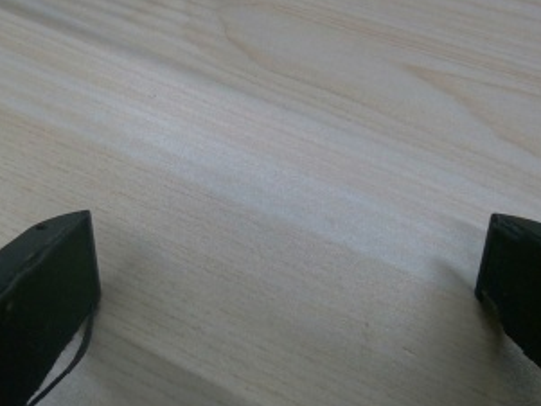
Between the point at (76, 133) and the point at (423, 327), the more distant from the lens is the point at (76, 133).
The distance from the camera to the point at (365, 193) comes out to 0.114 m.
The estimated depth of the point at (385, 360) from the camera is 0.094 m.
